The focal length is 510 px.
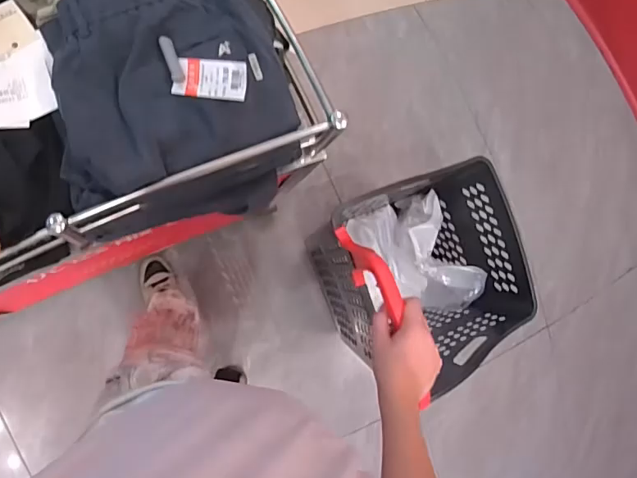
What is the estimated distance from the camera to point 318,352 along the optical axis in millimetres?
1440

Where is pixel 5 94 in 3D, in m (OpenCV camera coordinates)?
(-0.378, -0.204, 0.538)

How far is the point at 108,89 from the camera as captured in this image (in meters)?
0.543

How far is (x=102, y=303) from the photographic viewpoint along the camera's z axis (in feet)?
4.344

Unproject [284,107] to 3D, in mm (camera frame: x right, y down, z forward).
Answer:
(-36, -166, 629)

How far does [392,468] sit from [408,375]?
121mm

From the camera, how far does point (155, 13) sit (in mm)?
537

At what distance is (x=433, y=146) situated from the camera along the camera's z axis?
1.634 metres

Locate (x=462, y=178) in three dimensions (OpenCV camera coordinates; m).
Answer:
(0.361, -0.155, 1.211)

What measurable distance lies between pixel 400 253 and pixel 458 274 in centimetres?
16.2

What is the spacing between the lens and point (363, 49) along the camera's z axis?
162.6cm

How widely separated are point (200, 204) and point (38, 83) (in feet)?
0.902

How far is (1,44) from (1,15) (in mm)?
45

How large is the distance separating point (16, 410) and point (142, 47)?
116.2 centimetres

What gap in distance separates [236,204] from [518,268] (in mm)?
733

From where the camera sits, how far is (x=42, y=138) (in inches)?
22.11

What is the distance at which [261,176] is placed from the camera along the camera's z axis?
688 millimetres

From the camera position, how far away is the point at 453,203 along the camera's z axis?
1282mm
